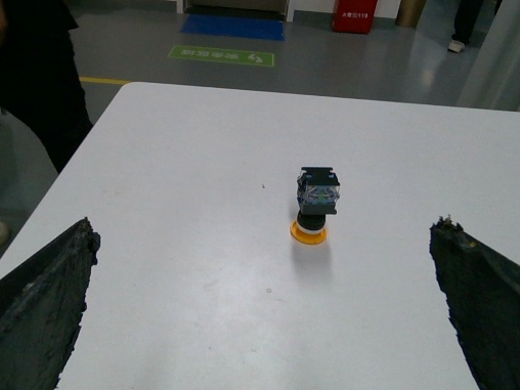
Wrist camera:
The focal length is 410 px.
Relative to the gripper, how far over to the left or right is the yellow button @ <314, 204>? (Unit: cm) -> right: 8.0 cm
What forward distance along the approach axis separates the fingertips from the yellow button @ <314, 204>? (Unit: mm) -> 234 mm
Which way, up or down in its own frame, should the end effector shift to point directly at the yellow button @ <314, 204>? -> down
